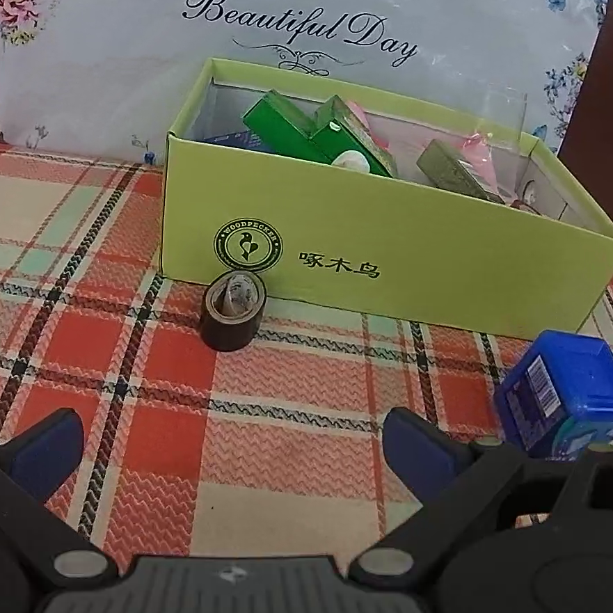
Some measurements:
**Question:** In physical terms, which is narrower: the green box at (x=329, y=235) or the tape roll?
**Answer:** the tape roll

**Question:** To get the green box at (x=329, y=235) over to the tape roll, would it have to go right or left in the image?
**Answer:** left

